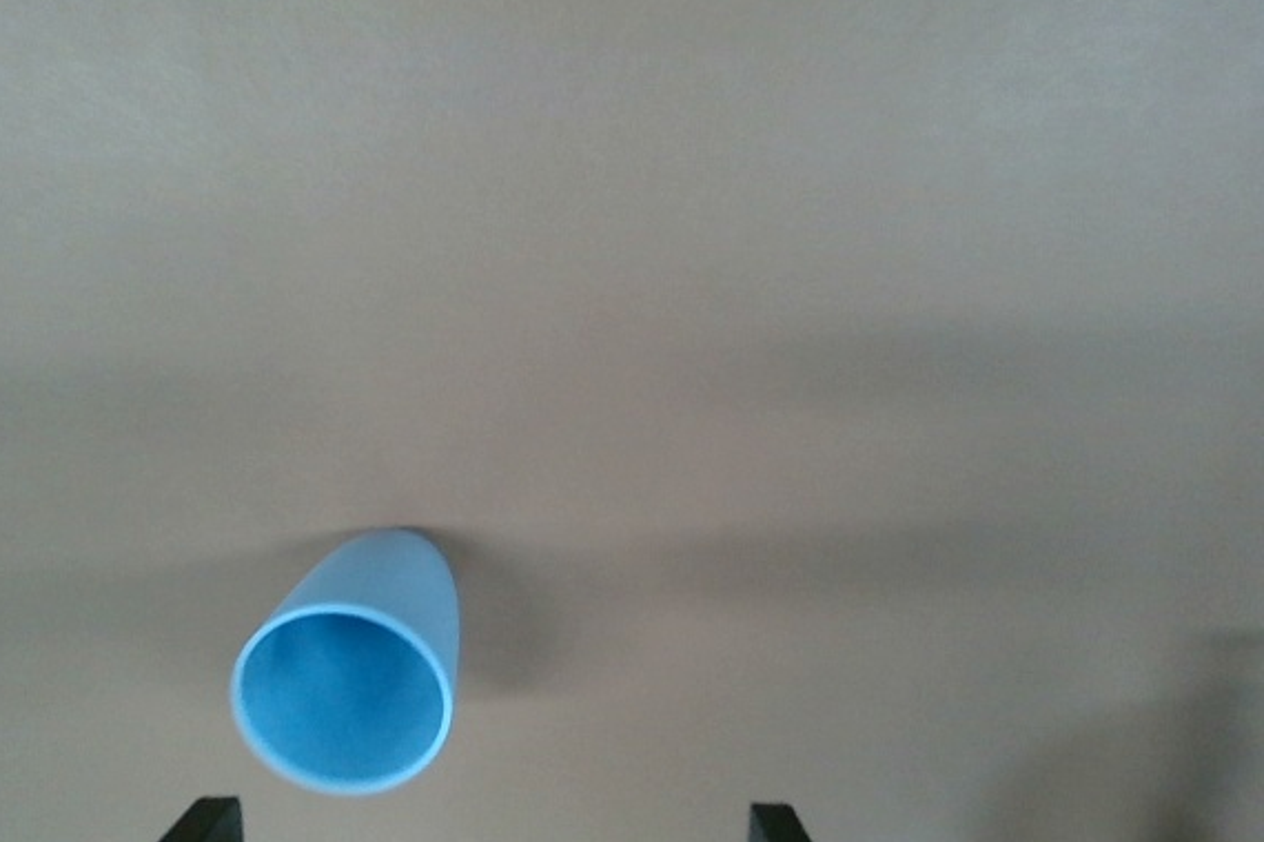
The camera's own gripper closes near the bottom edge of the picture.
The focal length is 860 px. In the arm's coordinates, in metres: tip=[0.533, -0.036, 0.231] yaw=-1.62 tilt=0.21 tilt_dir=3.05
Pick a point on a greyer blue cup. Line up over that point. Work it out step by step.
Greyer blue cup: at (344, 683)
Going straight down, the gripper lands at: (534, 476)
Error right in the image: about -0.081 m
Error up in the image: about -0.078 m
Image right, in the arm's axes = (cos(yaw), sin(yaw)) = (cos(-1.62), sin(-1.62)) = (-0.049, -0.999)
Image up, in the arm's axes = (-sin(yaw), cos(yaw)) = (0.999, -0.049)
Move = error right * image right + error up * image up = -0.081 * (-0.049, -0.999) + (-0.078) * (0.999, -0.049) = (-0.074, 0.085) m
Target = tip + move = (0.533, -0.036) + (-0.074, 0.085) = (0.459, 0.049) m
Length of the move = sqrt((-0.074)^2 + 0.085^2) = 0.113 m
Lined up already (within 0.02 m)? 0.113 >= 0.02, so no
